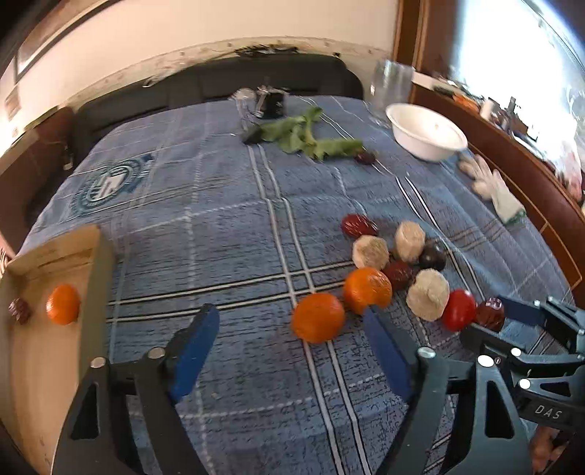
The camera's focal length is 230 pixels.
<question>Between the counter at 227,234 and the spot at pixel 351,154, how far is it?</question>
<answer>The real-world distance between the spot at pixel 351,154 and the counter at 227,234 is approximately 7.9 inches.</answer>
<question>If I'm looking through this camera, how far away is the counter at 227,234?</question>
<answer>The camera sees the counter at 227,234 at a depth of 7.1 inches.</answer>
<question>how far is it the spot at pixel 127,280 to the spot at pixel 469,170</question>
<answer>Going straight from the spot at pixel 127,280 to the spot at pixel 469,170 covers 19.1 inches.</answer>
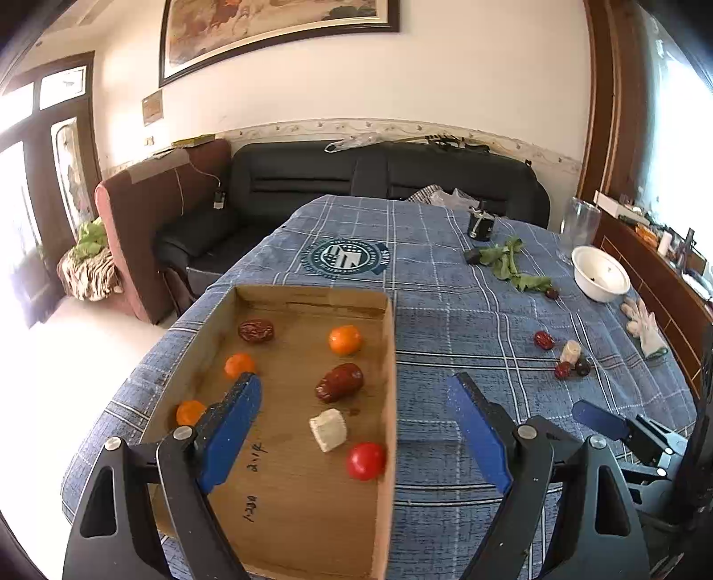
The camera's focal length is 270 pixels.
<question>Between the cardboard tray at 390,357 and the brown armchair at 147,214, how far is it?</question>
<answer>The real-world distance between the brown armchair at 147,214 and the cardboard tray at 390,357 is approximately 58.1 inches.</answer>
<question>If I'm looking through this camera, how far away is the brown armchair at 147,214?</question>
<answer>The camera sees the brown armchair at 147,214 at a depth of 42.6 inches.</answer>
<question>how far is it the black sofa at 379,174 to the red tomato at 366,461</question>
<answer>Going straight from the black sofa at 379,174 to the red tomato at 366,461 covers 52.6 inches.</answer>
